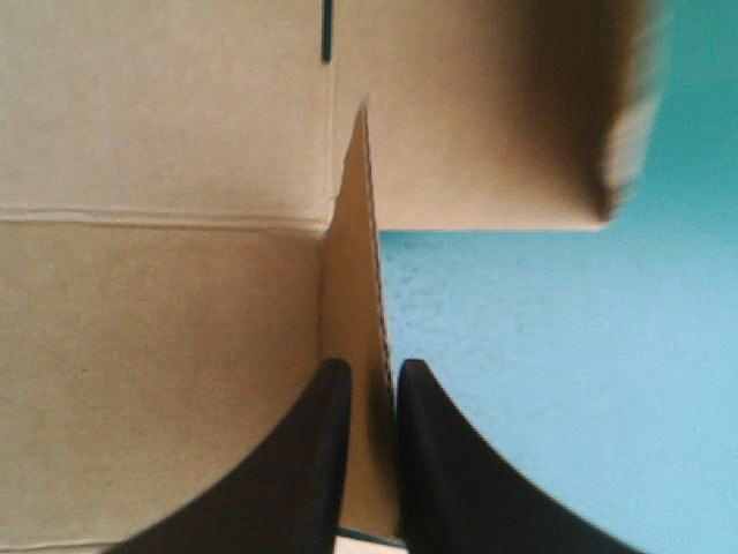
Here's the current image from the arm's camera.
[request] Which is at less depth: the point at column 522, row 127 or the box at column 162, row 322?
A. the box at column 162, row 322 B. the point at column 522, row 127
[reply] A
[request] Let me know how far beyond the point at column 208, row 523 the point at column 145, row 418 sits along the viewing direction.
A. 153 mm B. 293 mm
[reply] A
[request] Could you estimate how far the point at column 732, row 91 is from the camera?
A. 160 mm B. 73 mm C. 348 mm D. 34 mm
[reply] C
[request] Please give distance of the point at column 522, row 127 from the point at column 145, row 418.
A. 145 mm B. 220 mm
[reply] B
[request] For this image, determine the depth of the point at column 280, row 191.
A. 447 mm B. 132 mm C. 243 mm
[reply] C
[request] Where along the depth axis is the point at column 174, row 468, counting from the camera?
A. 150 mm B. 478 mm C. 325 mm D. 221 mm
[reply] D
